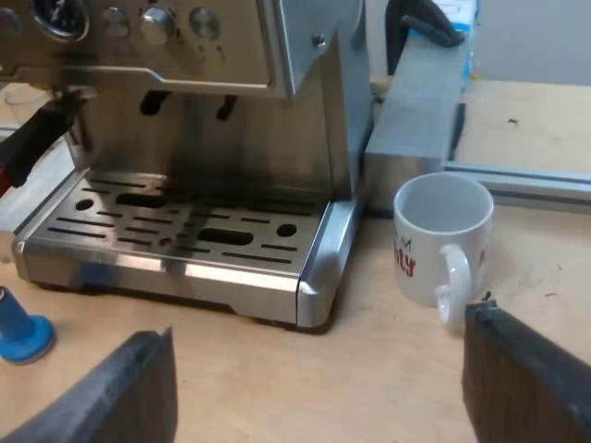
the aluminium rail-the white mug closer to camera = the white mug
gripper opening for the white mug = 77mm
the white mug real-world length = 122mm
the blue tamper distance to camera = 507mm
